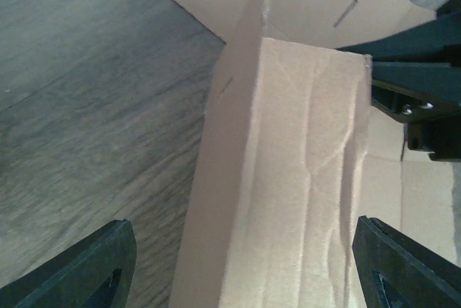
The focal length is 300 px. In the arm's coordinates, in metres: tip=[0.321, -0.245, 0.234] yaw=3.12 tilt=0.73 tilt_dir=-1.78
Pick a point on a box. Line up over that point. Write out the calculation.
Box: pixel (299, 159)
Spot straight below the gripper: (229, 230)
Gap right in the picture ≈ 0.034 m
Gap up in the picture ≈ 0.033 m
Picture right, in the arm's axes = (cos(yaw), sin(yaw)) = (cos(3.12), sin(3.12)) = (-1.000, 0.022)
Picture up, in the arm's axes = (-sin(yaw), cos(yaw)) = (-0.022, -1.000)
Move = gap right * picture right + gap up * picture up = 0.034 * (-1.000, 0.022) + 0.033 * (-0.022, -1.000) = (-0.035, -0.032) m
Target = tip + move = (0.321, -0.245) + (-0.035, -0.032) = (0.286, -0.277) m
Distance to move = sqrt((-0.035)^2 + (-0.032)^2) = 0.047 m
Lined up already (within 0.02 m)? 0.047 >= 0.02, so no
